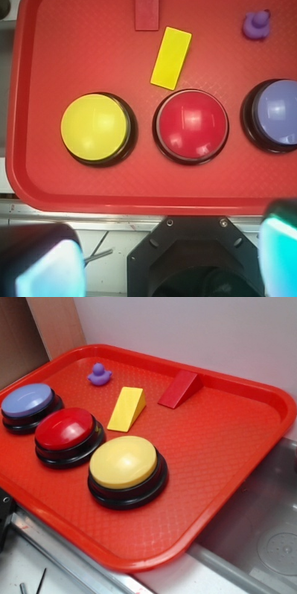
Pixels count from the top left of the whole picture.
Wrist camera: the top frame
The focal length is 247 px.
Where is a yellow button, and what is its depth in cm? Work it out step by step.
Location: (96, 128)
Opposite edges: (60, 127), (126, 127)
Apparent size = 126 - 60 = 66 px
True size ≈ 7.3 cm
Depth = focal length * true size / apparent size = 247 * 7.3 / 66 = 27.3 cm
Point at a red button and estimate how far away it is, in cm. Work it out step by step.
Location: (191, 125)
Opposite edges: (191, 89), (191, 164)
Apparent size = 164 - 89 = 75 px
True size ≈ 8.2 cm
Depth = focal length * true size / apparent size = 247 * 8.2 / 75 = 27.0 cm
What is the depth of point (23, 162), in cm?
28.7
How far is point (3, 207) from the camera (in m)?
0.29
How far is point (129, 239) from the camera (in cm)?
28.7
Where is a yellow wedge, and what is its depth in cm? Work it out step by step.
Location: (171, 57)
Opposite edges: (162, 86), (179, 29)
Apparent size = sqrt((179 - 162)^2 + (86 - 29)^2) = 59 px
True size ≈ 6.7 cm
Depth = focal length * true size / apparent size = 247 * 6.7 / 59 = 28.0 cm
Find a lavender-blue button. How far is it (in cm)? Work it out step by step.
Location: (282, 113)
Opposite edges: (285, 80), (285, 147)
Apparent size = 147 - 80 = 67 px
True size ≈ 7.4 cm
Depth = focal length * true size / apparent size = 247 * 7.4 / 67 = 27.3 cm
